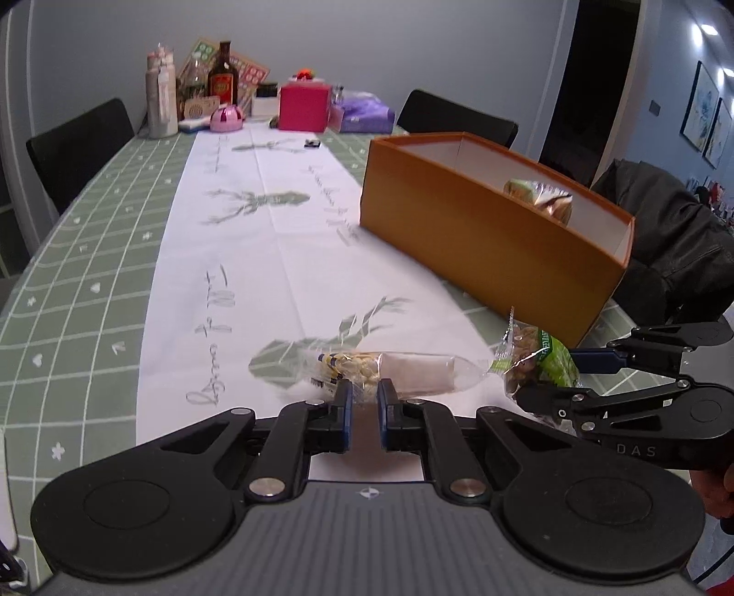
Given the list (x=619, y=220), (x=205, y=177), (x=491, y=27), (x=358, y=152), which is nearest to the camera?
(x=619, y=220)

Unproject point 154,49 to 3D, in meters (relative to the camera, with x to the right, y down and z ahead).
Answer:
(-0.650, -0.780, 0.660)

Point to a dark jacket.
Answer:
(674, 243)

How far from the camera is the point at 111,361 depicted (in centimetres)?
22.2

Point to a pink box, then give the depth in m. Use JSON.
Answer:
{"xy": [304, 107], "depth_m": 0.723}

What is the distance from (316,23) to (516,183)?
0.906m

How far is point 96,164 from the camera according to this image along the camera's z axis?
1.839 ft

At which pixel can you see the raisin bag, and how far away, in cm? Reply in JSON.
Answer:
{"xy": [541, 362], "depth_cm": 18.9}

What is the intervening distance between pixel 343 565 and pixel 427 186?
0.336 m

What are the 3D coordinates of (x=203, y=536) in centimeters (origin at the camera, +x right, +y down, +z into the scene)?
(-2.7, 3.8, 4.2)

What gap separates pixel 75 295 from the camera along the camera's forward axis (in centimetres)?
26.5

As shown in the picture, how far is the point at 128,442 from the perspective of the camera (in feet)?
0.583

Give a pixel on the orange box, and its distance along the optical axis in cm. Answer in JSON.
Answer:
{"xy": [482, 238], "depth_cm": 31.1}

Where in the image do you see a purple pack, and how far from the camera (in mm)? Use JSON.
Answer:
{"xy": [363, 117], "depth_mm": 772}

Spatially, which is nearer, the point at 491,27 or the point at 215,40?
the point at 215,40

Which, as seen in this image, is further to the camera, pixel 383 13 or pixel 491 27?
pixel 491 27

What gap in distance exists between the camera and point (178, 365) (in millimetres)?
234

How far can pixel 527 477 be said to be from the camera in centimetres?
5.8

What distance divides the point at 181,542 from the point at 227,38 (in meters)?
1.170

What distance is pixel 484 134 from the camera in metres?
0.750

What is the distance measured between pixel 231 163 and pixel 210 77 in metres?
0.537

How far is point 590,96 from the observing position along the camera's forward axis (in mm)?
1806
